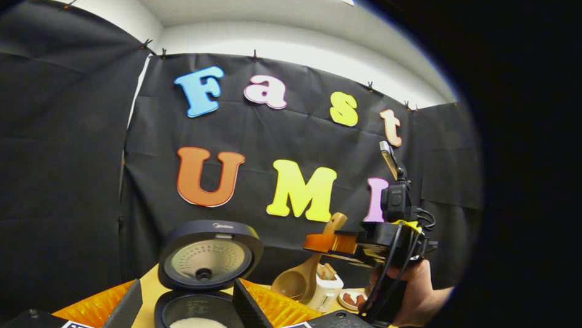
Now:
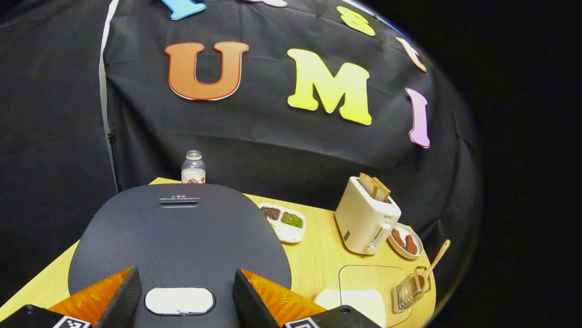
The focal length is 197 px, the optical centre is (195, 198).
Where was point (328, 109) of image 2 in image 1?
[297, 214]
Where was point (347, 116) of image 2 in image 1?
[311, 217]
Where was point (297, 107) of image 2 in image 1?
[273, 215]
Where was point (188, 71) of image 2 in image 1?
[194, 177]
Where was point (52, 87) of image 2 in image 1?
[81, 167]
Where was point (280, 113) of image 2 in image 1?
[259, 219]
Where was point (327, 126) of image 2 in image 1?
[294, 227]
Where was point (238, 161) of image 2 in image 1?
hidden
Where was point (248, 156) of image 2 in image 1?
hidden
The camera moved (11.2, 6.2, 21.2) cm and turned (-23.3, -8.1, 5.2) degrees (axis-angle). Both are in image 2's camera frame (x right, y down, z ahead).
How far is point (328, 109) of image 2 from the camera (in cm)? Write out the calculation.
Match in image 1: (297, 214)
Lens distortion: too large to triangulate
Depth ≈ 49.2 cm
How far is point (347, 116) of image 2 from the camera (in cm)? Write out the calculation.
Match in image 1: (311, 217)
Lens distortion: too large to triangulate
Depth ≈ 46.9 cm
